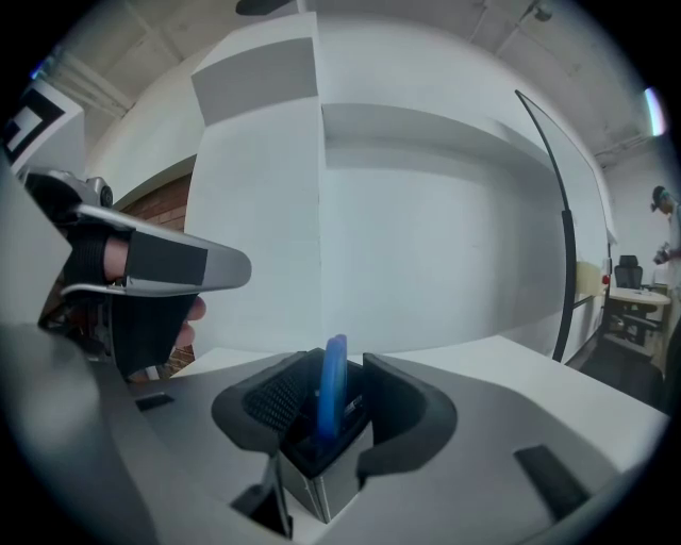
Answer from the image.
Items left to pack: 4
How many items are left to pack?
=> 4 items
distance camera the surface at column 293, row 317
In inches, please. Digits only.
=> 13.5
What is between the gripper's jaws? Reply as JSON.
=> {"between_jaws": "blue elongated object"}
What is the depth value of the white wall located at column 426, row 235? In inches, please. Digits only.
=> 20.1
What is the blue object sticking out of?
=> The blue object is sticking up out of a small open box with a dark interior.
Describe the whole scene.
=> A fisheye view looks past a gripper's dark jaws toward a white table and pale walls, with a blue object standing in a small box. Another gripper device with a hand in it is on the left. On the right are a whiteboard-like panel, an office chair, a table and a person in a dark cap.
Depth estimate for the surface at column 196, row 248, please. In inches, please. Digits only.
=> 2.4
